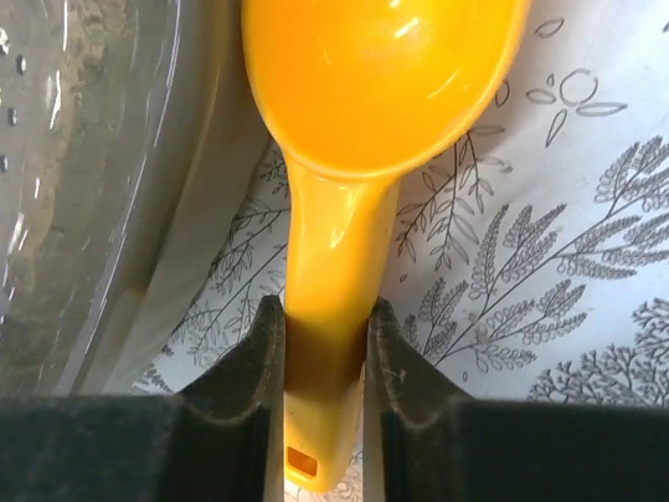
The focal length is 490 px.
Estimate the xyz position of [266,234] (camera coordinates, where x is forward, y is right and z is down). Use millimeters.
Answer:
(170, -24, -6)

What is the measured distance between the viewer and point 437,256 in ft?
0.469

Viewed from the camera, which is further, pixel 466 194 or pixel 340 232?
pixel 466 194

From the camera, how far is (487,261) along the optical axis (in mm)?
137

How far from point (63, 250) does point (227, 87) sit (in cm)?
4.8

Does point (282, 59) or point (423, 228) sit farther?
point (423, 228)

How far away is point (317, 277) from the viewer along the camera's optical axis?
12.0cm

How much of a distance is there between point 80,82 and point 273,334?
64 millimetres

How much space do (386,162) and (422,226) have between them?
4.4 cm

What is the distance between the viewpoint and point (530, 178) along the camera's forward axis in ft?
0.415

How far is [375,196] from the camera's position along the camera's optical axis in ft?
0.357

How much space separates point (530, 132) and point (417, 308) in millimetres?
60

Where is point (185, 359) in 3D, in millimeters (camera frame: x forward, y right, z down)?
(202, -62, 45)

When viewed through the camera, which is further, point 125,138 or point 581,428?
point 125,138

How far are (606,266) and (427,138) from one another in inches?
2.38

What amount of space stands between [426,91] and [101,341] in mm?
92

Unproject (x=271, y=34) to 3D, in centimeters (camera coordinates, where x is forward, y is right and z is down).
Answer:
(10.2, -1.3, -4.6)

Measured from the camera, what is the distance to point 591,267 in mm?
125

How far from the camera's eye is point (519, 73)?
0.122 m

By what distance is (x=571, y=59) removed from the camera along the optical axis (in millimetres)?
116

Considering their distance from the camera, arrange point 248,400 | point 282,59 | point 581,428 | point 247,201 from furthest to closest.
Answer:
point 247,201 > point 282,59 > point 248,400 > point 581,428

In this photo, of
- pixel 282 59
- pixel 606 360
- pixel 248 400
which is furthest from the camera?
pixel 606 360

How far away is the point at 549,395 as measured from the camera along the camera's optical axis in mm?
137
